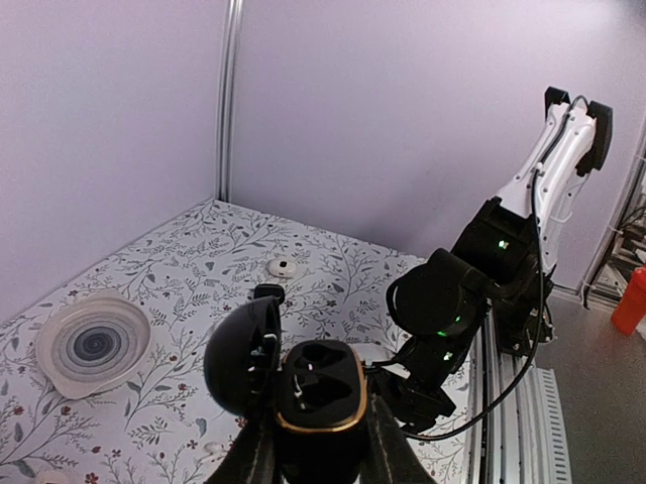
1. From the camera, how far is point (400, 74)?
685 mm.
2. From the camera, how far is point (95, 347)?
406 mm.
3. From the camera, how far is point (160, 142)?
686 mm.
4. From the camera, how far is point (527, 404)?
416 mm.
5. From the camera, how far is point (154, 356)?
431 mm.
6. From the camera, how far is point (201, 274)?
620 mm.
